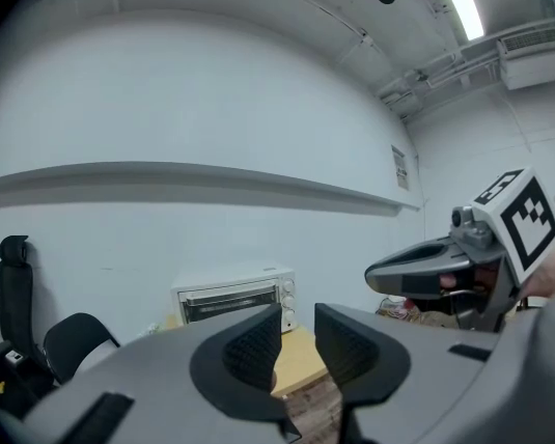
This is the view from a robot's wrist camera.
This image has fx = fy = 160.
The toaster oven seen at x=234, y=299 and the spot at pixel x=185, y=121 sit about 87 cm from each other.
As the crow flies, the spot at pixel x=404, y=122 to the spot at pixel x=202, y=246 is 342 cm.
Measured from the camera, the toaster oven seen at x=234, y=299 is 47 cm away.
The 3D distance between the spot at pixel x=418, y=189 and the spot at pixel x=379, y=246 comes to 135 cm.
